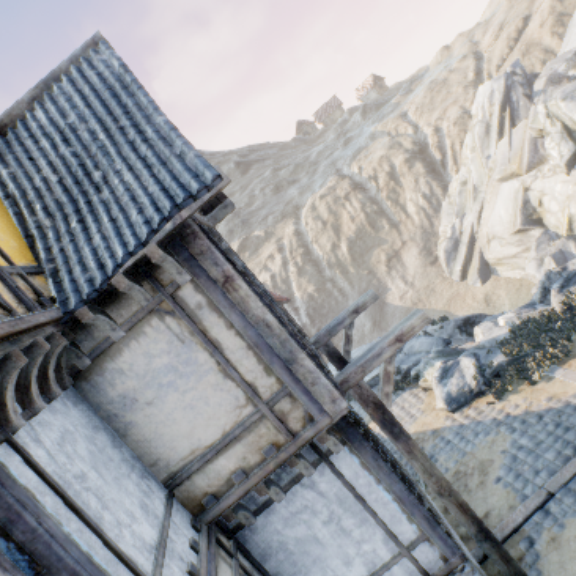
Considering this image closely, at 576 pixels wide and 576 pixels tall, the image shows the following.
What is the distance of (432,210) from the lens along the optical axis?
49.2 meters

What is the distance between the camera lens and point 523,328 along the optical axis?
489 inches

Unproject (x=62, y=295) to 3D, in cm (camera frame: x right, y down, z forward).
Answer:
(-250, 8, 547)

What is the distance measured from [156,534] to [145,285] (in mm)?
2639

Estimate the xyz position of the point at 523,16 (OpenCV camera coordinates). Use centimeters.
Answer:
(2561, -2970, 5602)

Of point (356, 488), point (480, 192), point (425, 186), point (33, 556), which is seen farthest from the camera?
point (425, 186)

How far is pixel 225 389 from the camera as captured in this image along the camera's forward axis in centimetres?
600

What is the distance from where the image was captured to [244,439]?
6079 mm

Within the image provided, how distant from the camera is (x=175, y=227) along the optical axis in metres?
5.44

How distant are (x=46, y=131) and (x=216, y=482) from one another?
17.4 feet

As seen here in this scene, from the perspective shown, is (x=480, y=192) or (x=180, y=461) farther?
(x=480, y=192)

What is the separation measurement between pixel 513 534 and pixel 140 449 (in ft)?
20.2

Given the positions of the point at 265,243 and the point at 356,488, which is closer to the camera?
the point at 356,488

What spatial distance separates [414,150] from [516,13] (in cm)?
1967

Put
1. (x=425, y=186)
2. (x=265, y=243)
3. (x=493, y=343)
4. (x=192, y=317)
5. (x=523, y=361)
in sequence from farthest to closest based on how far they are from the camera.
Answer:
1. (x=265, y=243)
2. (x=425, y=186)
3. (x=493, y=343)
4. (x=523, y=361)
5. (x=192, y=317)

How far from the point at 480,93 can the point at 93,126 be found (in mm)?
43536

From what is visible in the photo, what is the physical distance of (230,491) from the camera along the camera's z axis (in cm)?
610

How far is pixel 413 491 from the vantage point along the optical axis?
7.50 metres

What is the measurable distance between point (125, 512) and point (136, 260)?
8.30 ft

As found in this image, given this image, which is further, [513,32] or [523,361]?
[513,32]

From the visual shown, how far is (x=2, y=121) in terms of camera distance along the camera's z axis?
24.1ft

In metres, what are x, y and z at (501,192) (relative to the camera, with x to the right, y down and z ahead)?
(16.02, -7.20, 38.63)

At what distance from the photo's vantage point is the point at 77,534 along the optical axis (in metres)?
3.88
